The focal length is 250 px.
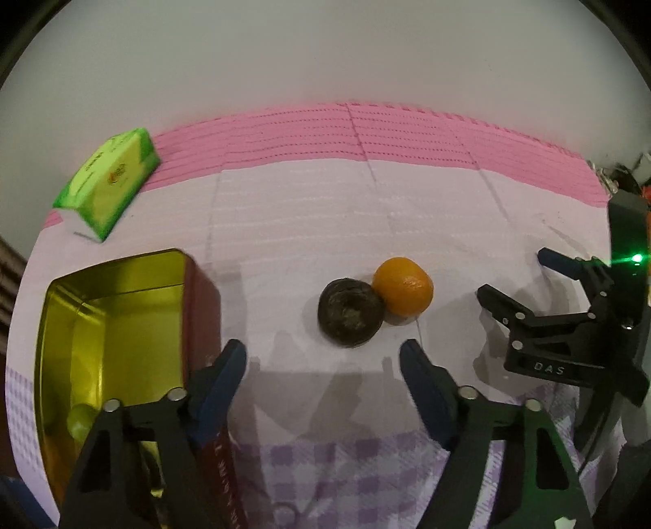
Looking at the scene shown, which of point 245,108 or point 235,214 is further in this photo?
point 245,108

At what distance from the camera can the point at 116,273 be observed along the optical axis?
0.14 m

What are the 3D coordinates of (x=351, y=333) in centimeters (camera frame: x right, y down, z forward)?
(1.6, 3.3, 14.3)

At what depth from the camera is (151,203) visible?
8.78 inches

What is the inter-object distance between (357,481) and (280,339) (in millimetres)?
107

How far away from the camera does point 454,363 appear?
0.490 ft

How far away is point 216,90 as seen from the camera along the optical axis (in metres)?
0.26

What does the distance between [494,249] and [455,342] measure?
101 mm

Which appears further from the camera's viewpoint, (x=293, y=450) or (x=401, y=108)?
(x=401, y=108)

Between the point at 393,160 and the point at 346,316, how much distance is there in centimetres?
19.0

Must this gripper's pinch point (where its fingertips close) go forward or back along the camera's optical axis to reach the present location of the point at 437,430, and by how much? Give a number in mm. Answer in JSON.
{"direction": "back", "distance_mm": 66}

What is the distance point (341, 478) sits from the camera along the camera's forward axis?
0.12m

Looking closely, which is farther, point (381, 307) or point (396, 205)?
point (396, 205)

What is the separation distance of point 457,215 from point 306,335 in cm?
17.4

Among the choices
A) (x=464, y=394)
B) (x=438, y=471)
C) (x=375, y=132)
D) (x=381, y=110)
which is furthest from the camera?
(x=381, y=110)

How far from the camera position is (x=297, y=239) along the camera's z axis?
195mm

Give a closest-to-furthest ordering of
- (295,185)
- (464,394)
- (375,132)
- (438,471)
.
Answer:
(464,394) < (438,471) < (295,185) < (375,132)

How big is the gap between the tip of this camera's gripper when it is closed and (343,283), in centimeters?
3.6

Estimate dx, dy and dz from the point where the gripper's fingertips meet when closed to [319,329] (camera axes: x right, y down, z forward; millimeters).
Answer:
(-3, 0, 32)

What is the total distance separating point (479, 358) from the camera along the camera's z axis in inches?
5.89

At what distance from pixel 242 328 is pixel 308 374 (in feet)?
0.18

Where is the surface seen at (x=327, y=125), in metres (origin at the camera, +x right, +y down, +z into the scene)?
(0.004, -0.190, 0.276)

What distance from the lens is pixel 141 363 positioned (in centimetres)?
14.4

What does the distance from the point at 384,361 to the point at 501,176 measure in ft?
0.91

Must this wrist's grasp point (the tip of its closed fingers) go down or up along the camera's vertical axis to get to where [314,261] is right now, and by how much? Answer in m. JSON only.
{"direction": "up", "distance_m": 0.046}

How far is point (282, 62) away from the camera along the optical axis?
241 mm

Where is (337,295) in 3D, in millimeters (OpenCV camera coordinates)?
(8, 11, 144)
